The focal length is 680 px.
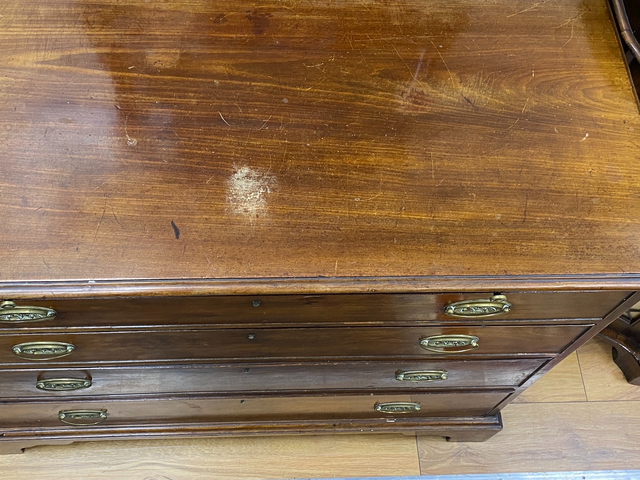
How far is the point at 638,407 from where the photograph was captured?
5.58 ft

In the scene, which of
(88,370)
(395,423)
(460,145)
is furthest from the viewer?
(395,423)

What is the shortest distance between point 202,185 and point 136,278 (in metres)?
0.15

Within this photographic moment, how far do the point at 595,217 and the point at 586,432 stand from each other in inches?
34.8

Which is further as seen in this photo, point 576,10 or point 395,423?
point 395,423

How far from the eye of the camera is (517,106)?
3.30ft

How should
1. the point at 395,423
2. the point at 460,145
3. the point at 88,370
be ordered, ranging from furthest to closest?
1. the point at 395,423
2. the point at 88,370
3. the point at 460,145

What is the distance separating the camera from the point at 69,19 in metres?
0.99

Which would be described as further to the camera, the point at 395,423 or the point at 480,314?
the point at 395,423

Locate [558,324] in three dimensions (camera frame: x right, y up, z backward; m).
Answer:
(0.37, -0.13, -1.08)

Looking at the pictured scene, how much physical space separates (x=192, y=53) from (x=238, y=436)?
88 cm

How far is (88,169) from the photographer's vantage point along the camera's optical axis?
2.91 feet

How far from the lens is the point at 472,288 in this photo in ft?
2.93

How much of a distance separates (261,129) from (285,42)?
6.4 inches

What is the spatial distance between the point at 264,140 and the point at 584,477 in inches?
45.1

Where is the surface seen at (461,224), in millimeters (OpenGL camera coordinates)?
(187, 21, -919)

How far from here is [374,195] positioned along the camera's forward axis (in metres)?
0.92

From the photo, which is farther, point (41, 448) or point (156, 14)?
point (41, 448)

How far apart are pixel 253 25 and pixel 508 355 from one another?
696mm

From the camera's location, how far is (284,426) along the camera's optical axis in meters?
1.46

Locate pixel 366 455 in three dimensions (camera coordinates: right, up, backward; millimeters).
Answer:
(102, -485, -1570)

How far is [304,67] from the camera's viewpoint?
100 cm

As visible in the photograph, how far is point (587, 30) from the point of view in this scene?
1.09 meters
